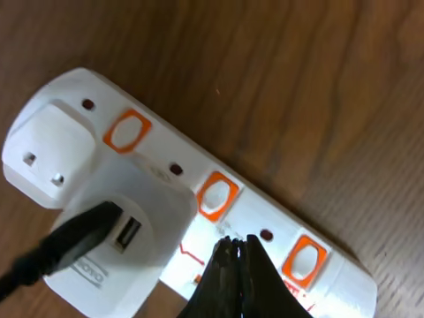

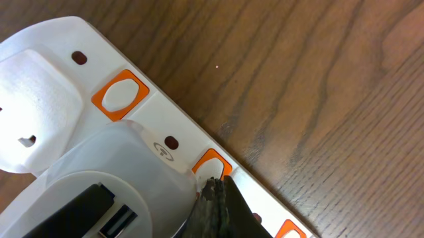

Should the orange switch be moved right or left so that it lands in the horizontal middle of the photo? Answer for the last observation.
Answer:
right
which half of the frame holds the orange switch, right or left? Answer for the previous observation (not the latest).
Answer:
right
